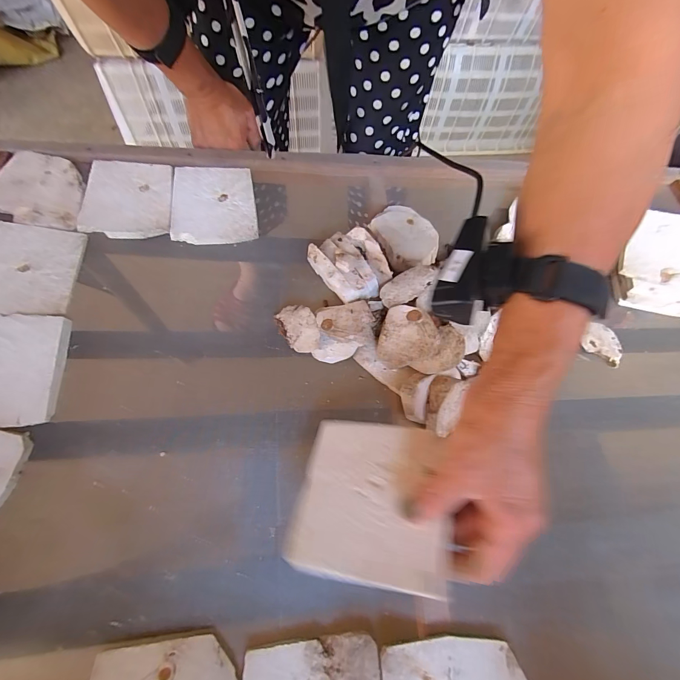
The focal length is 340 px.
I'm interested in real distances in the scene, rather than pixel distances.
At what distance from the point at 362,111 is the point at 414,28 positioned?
10.2cm

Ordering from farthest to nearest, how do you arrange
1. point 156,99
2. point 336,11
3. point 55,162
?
1. point 156,99
2. point 55,162
3. point 336,11

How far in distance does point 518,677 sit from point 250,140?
631 millimetres

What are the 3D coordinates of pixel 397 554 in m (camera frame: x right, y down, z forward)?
(0.038, 0.140, 0.222)

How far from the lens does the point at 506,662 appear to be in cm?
26.8

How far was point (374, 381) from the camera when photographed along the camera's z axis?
362 millimetres

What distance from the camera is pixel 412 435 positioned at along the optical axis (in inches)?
10.91

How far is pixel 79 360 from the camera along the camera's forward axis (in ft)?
1.155

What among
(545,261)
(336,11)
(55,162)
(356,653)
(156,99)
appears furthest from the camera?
(156,99)

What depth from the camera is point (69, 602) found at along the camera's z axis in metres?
0.278

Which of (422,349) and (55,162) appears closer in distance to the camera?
(422,349)

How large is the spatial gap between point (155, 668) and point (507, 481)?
0.302 meters

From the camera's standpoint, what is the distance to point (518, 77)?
0.944 m

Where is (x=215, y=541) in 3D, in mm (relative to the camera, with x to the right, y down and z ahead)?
(-111, 181, 304)

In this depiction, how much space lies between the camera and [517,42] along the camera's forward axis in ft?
2.930

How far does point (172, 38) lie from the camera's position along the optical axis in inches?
13.93

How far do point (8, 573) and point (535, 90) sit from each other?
4.663 ft

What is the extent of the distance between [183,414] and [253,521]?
12.4cm

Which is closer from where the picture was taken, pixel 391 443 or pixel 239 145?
pixel 391 443

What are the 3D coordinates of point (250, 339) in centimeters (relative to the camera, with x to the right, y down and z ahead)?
(-10.0, 0.0, 37.8)

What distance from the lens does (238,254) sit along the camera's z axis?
1.405ft

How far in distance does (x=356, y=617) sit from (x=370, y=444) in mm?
150

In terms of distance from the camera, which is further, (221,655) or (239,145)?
(239,145)
